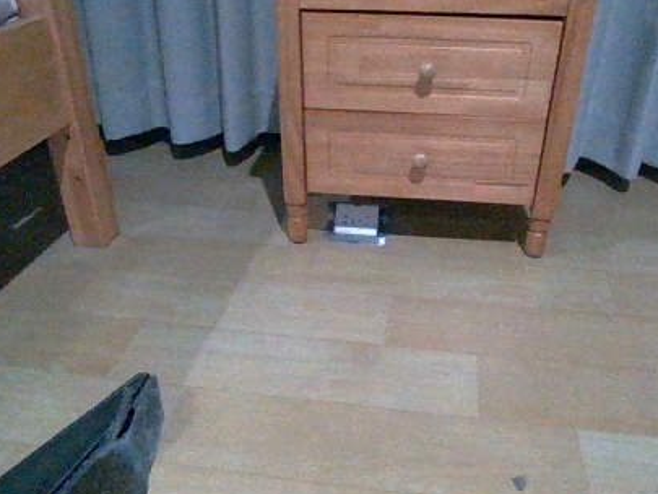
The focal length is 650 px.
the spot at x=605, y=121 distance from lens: 125.0 cm
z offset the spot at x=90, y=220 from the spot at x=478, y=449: 38.0 cm
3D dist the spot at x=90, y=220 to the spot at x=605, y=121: 97.6 cm
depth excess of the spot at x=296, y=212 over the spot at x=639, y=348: 20.6 cm
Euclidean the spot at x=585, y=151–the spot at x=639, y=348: 53.8 cm
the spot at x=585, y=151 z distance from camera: 129.6 cm
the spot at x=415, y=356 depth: 88.3 cm
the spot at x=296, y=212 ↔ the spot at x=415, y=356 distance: 34.1 cm
